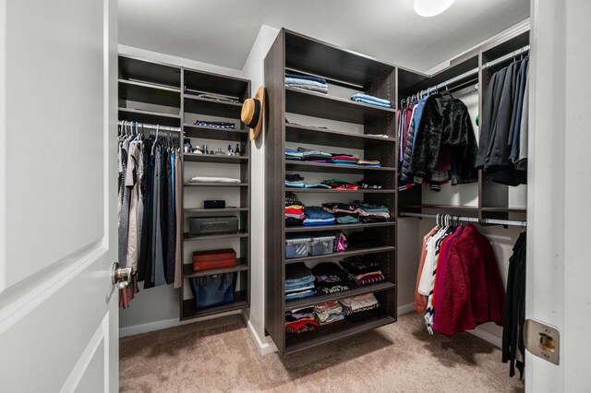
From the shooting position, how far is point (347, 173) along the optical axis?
2.32m

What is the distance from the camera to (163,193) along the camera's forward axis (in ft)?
6.36

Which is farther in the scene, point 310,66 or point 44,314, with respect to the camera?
point 310,66

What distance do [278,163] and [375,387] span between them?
1.62m

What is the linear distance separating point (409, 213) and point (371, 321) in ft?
3.63

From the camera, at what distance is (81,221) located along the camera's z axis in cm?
49

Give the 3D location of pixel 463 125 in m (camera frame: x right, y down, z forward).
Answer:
(1.36, -0.57, 1.85)

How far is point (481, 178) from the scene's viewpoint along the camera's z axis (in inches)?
69.5

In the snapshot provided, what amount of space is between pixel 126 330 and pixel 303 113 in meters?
2.53

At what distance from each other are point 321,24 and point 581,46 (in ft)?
6.37

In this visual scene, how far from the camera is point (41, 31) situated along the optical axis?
35cm

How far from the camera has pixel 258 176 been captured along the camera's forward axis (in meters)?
1.98

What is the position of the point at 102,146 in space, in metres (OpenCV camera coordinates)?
(-0.53, -0.14, 0.62)

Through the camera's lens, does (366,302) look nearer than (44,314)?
No

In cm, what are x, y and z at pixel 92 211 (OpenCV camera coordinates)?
(-50, 4, 56)

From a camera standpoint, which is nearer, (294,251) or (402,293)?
(294,251)

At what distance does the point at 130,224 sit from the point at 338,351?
1941mm

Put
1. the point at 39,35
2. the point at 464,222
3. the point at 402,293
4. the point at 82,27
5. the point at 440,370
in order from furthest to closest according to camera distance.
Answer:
the point at 402,293 > the point at 464,222 > the point at 440,370 > the point at 82,27 > the point at 39,35

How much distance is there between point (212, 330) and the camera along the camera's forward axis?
214 centimetres

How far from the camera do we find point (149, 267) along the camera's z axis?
6.07 ft

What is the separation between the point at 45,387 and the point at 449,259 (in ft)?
6.82

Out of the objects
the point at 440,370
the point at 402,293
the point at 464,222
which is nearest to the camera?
the point at 440,370

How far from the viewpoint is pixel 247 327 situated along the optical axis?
2180 millimetres
